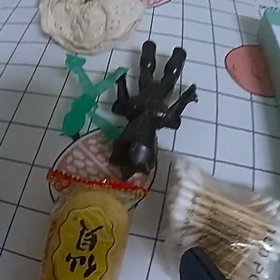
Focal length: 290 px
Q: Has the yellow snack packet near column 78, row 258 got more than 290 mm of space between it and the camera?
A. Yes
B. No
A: B
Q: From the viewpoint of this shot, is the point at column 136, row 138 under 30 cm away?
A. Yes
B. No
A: A
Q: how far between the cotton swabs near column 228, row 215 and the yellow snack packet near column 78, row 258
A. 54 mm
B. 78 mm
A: B
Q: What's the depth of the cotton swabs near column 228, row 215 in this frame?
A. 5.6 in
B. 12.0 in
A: A
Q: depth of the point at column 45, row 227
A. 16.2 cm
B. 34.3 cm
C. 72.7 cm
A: A
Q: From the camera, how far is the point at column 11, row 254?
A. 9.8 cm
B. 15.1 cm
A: B
